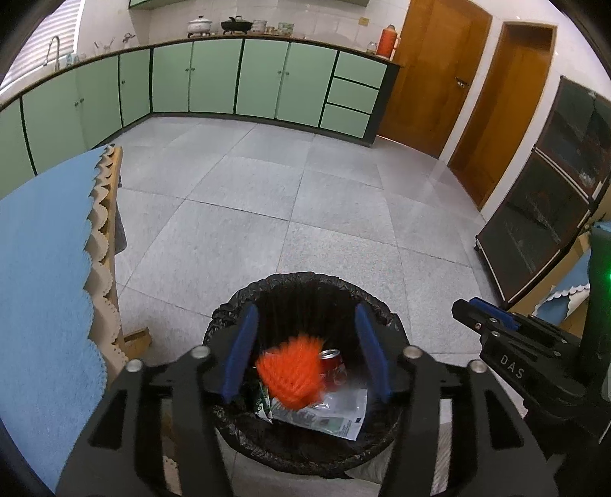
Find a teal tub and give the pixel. Teal tub not found.
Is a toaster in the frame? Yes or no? No.
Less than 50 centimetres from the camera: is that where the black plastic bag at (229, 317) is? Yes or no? Yes.
